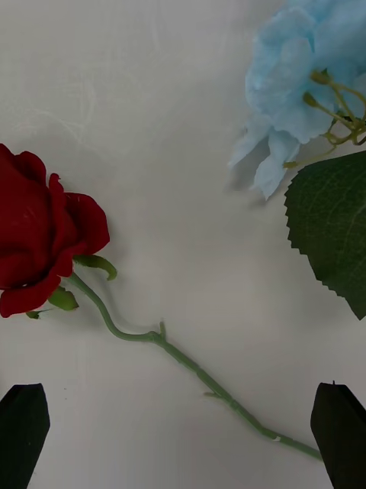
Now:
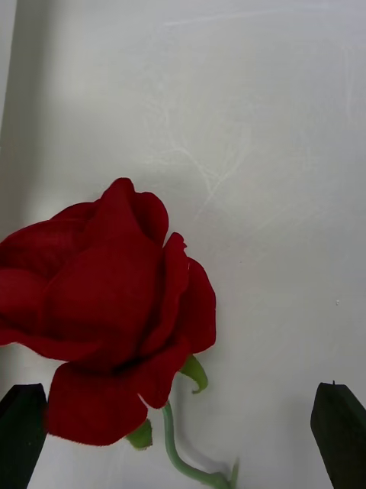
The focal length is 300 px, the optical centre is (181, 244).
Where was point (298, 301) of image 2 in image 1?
[166, 199]
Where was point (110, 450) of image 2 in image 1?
[71, 347]
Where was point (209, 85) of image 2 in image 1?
[47, 53]
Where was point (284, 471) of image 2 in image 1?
[192, 313]
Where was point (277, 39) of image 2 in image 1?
[88, 0]
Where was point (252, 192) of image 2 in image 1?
[108, 130]
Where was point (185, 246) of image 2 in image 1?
[72, 185]
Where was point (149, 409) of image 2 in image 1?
[89, 309]
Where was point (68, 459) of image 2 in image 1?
[44, 366]
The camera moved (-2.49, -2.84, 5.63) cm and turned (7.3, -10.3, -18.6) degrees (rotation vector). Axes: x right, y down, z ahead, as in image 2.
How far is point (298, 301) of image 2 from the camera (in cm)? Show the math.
In image 1: (166, 199)
Lens distortion: small
Without the rotation = (166, 199) rotated by (-7.3, 10.3, 18.6) degrees = (228, 243)
Parallax in x = 228 - 298 = -70 px
Pixels from centre = 228 - 181 = 47 px
Depth = (focal length × move right - pixels from centre × move ahead) / parallax = (300 × (-2.49) - 47 × 5.63) / (-70) = (-747 - 264.61) / (-70) = -1011.61 / (-70) = 14.5 cm
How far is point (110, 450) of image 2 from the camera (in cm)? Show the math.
In image 1: (71, 347)
Lens distortion: small
Without the rotation = (71, 347) rotated by (-7.3, 10.3, 18.6) degrees = (92, 352)
Parallax in y = 352 - 450 = -98 px
Pixels from centre = 352 - 244 = 108 px
Depth = (focal length × move down - pixels from centre × move ahead) / parallax = (300 × (-2.84) - 108 × 5.63) / (-98) = (-852 - 608.04) / (-98) = -1460.04 / (-98) = 14.9 cm
